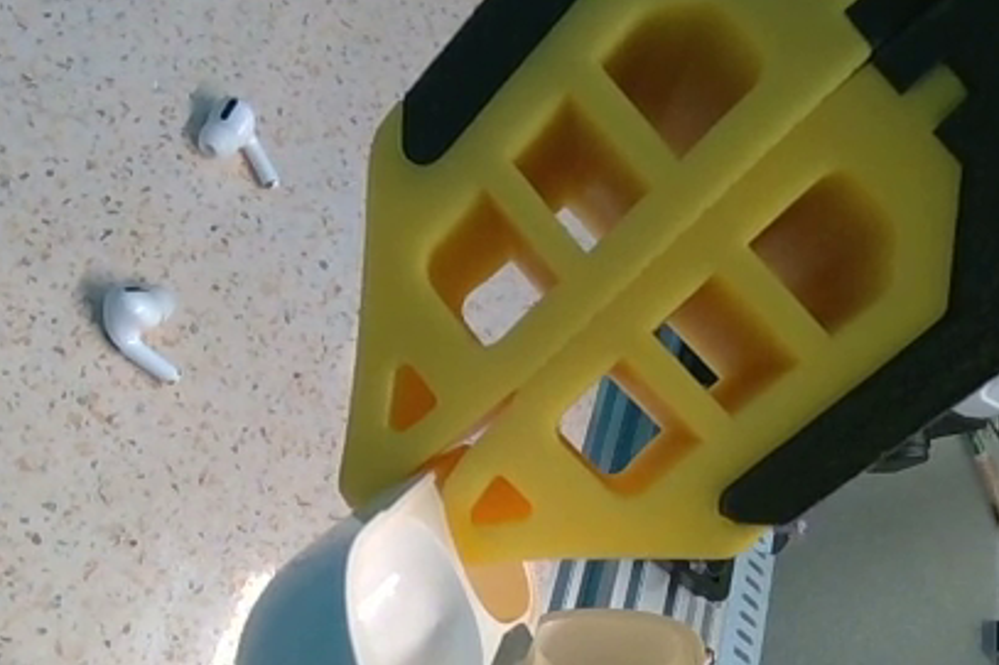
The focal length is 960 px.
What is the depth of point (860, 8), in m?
0.07
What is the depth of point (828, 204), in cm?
8.1
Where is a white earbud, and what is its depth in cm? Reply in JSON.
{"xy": [131, 307], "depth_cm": 28.5}
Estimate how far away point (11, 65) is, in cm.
28.2
